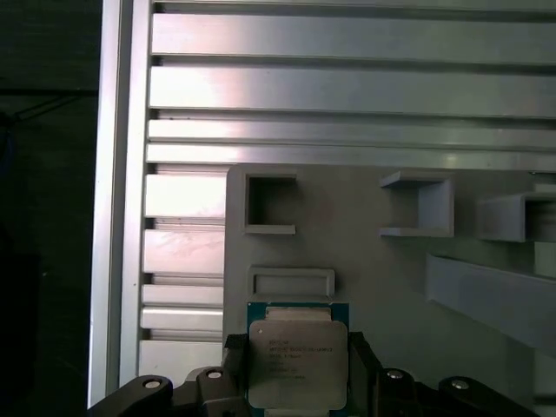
Input: What is the distance between the camera and the point at (177, 392)?
A. 108mm
B. 215mm
Output: A
Input: What's the depth of the point at (97, 235) in this frame?
A. 385mm
B. 248mm
C. 596mm
Output: B
Input: What's the range from the camera to the point at (279, 178)?
A. 103mm
B. 50mm
C. 214mm
D. 24mm
Output: C
Input: Which one is deeper in the image, the point at (50, 195) or the point at (155, 254)?
A. the point at (155, 254)
B. the point at (50, 195)
Output: B
